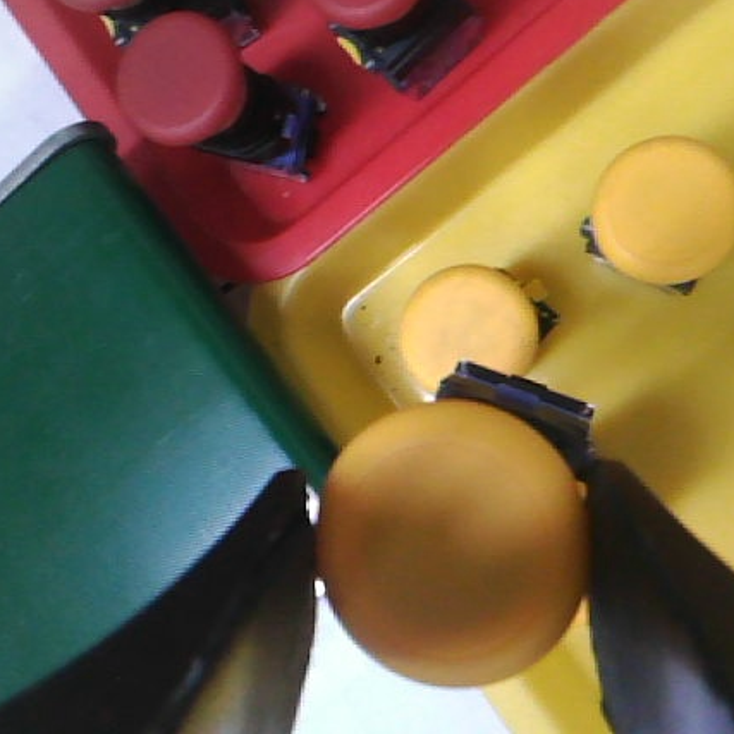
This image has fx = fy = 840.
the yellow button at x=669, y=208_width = 3.8 centimetres
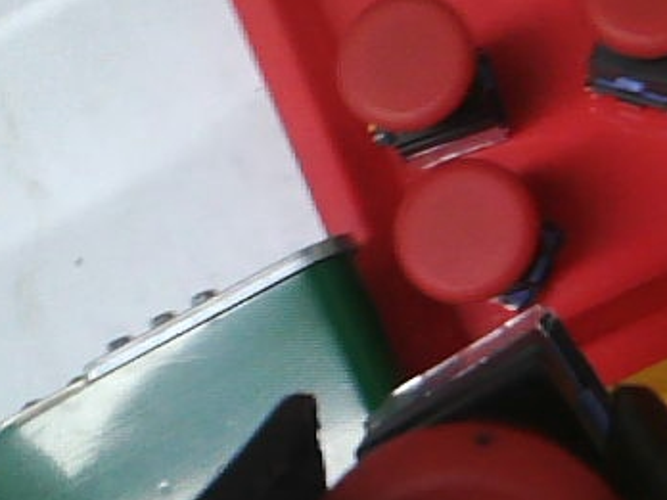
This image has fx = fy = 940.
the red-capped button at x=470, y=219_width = 3.7 centimetres
